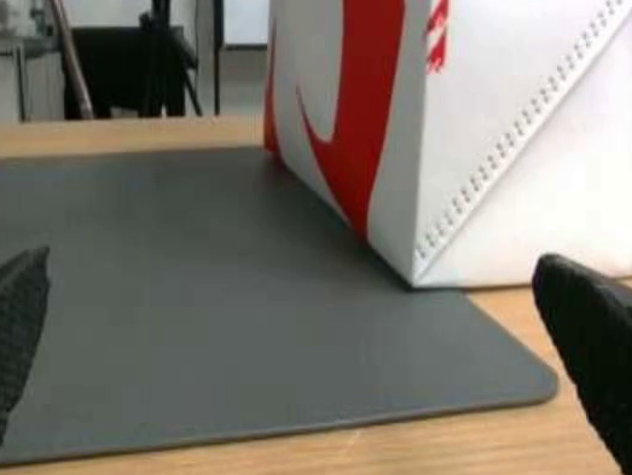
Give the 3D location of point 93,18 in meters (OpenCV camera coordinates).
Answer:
(-1.013, -0.746, 2.559)

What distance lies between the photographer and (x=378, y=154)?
25.0 cm

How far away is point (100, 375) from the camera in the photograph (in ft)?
0.542

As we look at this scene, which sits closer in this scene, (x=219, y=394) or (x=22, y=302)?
(x=22, y=302)

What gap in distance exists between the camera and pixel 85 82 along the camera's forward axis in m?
2.603

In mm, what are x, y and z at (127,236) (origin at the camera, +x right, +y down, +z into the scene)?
(-97, 0, 290)

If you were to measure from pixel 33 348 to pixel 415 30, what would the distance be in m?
0.160

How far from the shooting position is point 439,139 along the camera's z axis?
21.7 cm

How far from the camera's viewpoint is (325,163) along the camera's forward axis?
30.8 centimetres

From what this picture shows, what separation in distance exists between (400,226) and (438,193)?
0.019 meters

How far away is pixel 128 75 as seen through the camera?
262.4cm

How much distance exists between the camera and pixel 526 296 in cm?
23.1

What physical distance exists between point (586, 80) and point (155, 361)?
172 millimetres

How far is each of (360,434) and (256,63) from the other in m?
2.674

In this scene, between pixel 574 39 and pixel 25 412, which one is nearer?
pixel 25 412

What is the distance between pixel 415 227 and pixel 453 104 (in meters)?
0.036

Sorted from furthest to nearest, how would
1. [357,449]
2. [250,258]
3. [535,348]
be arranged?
[250,258], [535,348], [357,449]

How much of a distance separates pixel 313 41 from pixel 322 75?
0.018 metres

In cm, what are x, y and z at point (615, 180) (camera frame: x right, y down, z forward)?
(11.1, -1.6, 23.6)

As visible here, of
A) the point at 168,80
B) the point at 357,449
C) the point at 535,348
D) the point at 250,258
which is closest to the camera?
the point at 357,449

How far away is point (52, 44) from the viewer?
2.240 meters

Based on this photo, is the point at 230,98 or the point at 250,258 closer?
the point at 250,258

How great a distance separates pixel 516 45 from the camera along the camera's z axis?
0.716 feet
